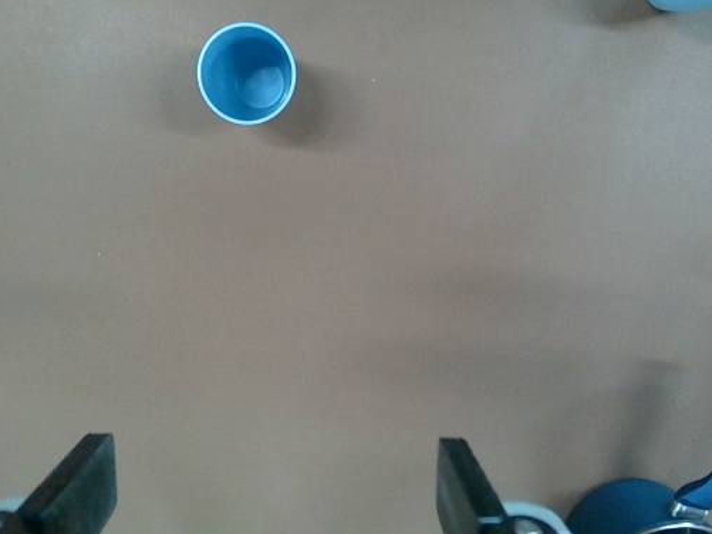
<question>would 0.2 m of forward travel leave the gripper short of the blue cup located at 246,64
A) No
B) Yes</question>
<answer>B) Yes</answer>
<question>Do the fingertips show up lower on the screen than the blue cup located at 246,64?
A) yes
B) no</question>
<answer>A) yes</answer>
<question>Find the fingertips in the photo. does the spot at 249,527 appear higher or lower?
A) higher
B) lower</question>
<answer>B) lower</answer>
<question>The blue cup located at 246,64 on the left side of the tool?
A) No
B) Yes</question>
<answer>B) Yes</answer>
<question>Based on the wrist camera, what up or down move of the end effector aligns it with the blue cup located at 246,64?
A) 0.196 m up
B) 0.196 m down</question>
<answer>A) 0.196 m up</answer>
